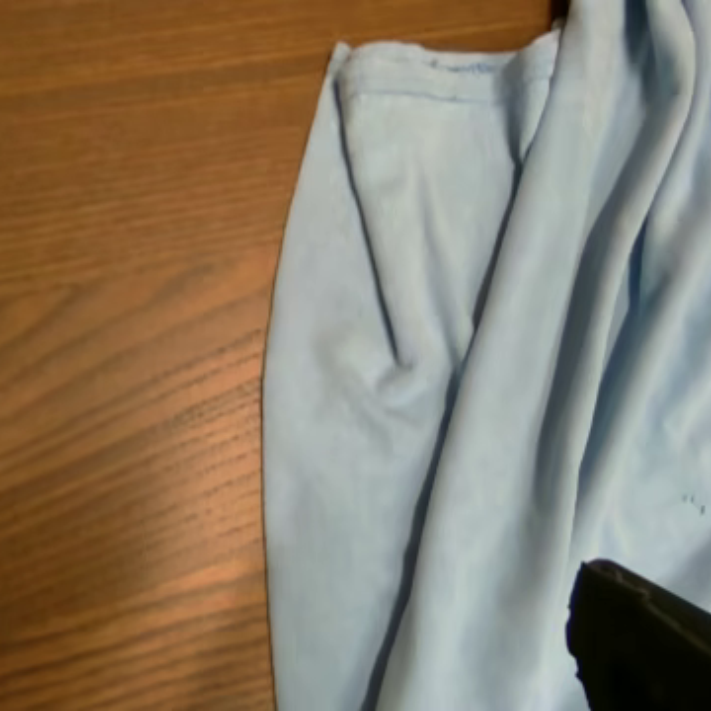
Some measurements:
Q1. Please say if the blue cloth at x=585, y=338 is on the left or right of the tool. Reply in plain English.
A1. The blue cloth at x=585, y=338 lies to the gripper's right.

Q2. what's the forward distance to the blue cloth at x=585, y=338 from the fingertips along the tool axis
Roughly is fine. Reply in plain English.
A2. Counting only the direction the gripper points, the blue cloth at x=585, y=338 is ahead of the jaw tips by 18 cm.

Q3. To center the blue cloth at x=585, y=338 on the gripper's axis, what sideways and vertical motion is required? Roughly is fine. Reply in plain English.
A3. The sideways and vertical offset from the gripper's axis to the blue cloth at x=585, y=338 is 14 cm to the right and 4 cm down.

